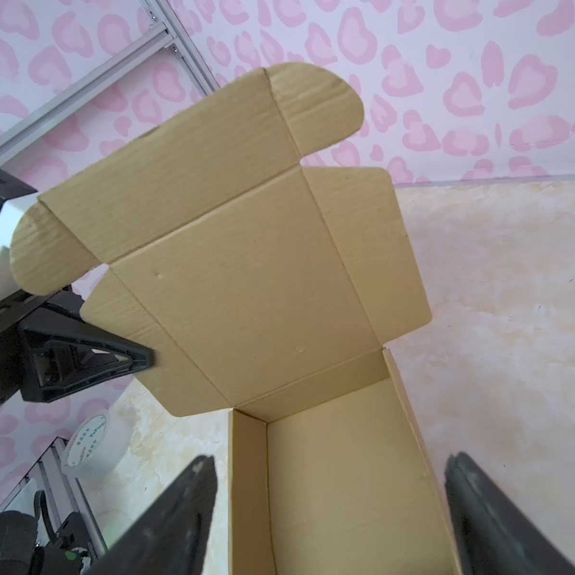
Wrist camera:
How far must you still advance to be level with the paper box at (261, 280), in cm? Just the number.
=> 14.1
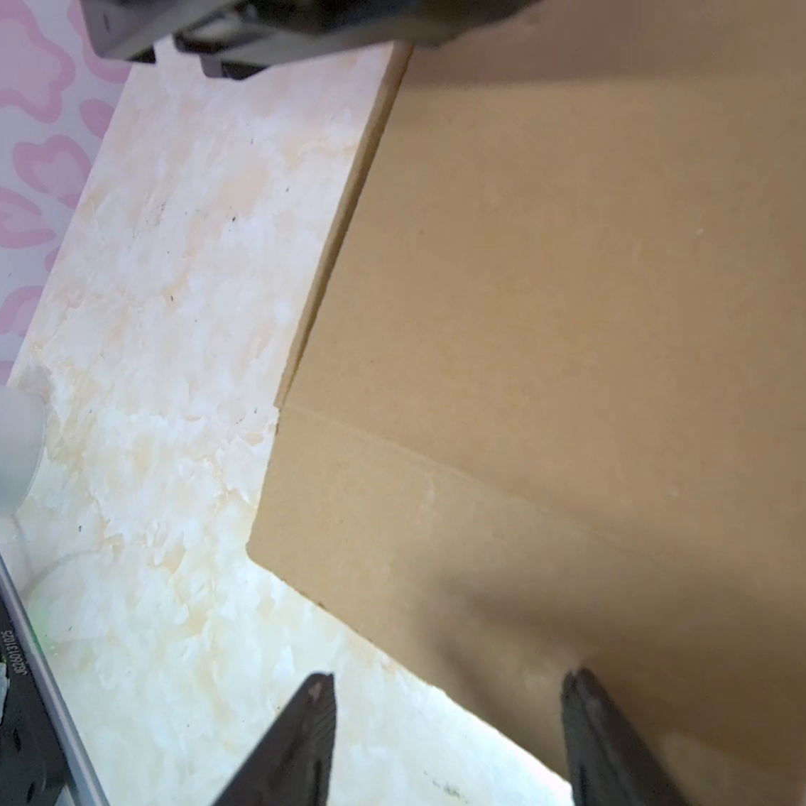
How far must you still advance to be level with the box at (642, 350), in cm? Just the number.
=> 3.4
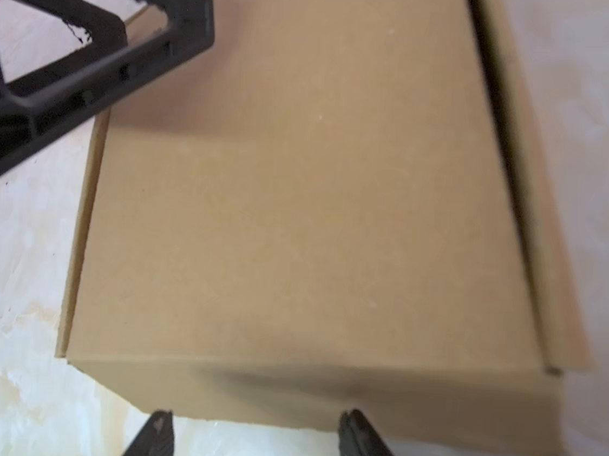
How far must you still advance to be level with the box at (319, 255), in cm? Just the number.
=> 1.4
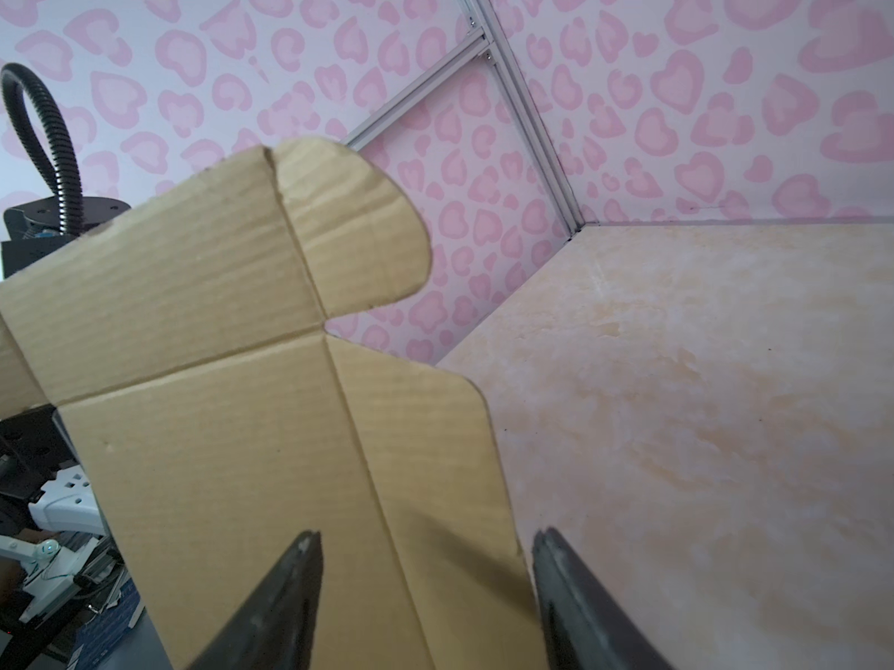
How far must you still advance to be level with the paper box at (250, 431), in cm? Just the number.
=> 3.8
